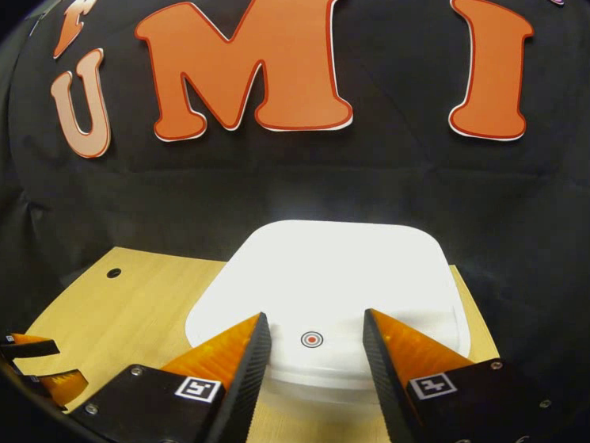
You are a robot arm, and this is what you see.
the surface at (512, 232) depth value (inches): 16.2
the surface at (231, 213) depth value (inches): 19.6
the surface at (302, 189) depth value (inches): 16.9
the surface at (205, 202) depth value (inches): 19.3
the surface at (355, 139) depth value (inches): 13.7
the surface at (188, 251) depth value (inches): 24.6
